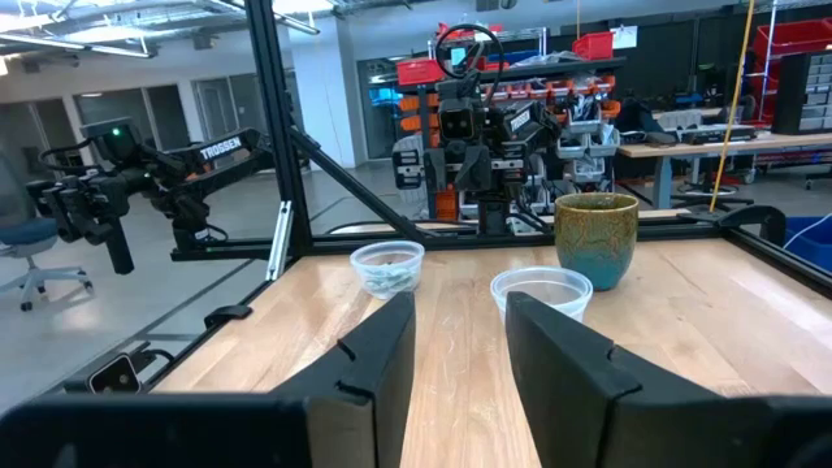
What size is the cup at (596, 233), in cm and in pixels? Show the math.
Real span ≈ 12.7 cm
Edges: (596, 194), (596, 289)
Apparent span = 289 − 194 = 95 px
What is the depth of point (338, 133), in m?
5.579
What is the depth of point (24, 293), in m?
3.183
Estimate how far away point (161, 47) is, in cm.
509.0
